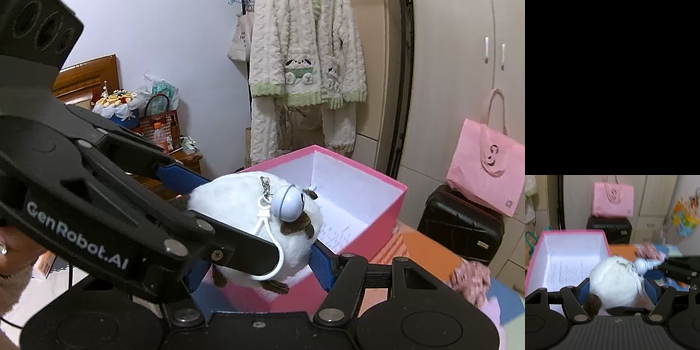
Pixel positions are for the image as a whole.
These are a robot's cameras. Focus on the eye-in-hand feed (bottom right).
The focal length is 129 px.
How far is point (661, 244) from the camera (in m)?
1.33
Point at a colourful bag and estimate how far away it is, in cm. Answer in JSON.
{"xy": [686, 220], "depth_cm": 89.5}
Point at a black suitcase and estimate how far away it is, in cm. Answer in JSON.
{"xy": [609, 229], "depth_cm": 96.2}
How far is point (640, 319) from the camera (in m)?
0.06
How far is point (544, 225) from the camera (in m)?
1.11
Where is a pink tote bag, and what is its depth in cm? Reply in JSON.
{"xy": [613, 200], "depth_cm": 93.0}
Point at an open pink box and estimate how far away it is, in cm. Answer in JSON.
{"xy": [568, 258], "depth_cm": 43.5}
